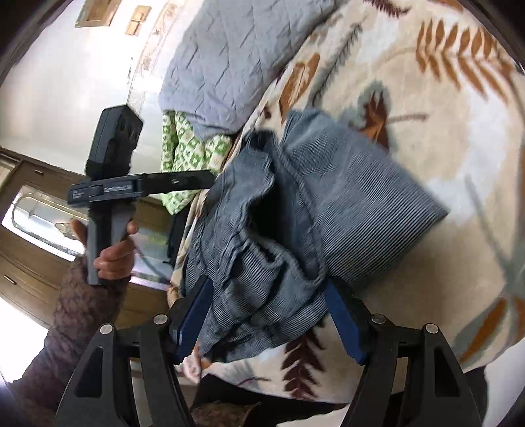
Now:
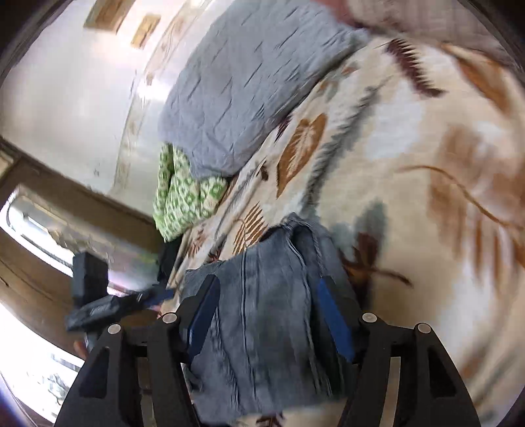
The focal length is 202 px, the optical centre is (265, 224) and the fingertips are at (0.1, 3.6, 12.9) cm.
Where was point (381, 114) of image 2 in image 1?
[365, 37]
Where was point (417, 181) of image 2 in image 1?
[403, 59]
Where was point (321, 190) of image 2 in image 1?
[322, 97]
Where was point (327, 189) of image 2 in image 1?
[328, 94]
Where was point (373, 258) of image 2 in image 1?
[385, 113]
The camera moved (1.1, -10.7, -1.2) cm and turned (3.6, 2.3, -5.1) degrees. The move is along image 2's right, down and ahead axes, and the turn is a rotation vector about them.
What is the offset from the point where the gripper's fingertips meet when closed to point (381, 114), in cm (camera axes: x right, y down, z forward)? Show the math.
Match in image 1: (365, 37)
Lens distortion: too large to triangulate
Estimated depth: about 20.4 cm
Right of the camera: about 15.1 cm
Down from the camera: about -14.3 cm
Offset = (right, down, depth) - fingertips = (15.1, -14.3, 20.4) - (0.1, 3.6, 12.9) = (15.0, -17.9, 7.5) cm
Is that point where the fingertips would close? no
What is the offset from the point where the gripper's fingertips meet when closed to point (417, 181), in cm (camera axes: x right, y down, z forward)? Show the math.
Match in image 1: (403, 59)
Lens distortion: too large to triangulate
Estimated depth: about 14.1 cm
Right of the camera: about 13.6 cm
Down from the camera: about -3.9 cm
Offset = (right, down, depth) - fingertips = (13.6, -3.9, 14.1) - (0.1, 3.6, 12.9) = (13.5, -7.5, 1.2) cm
Is that point where the fingertips would close? no
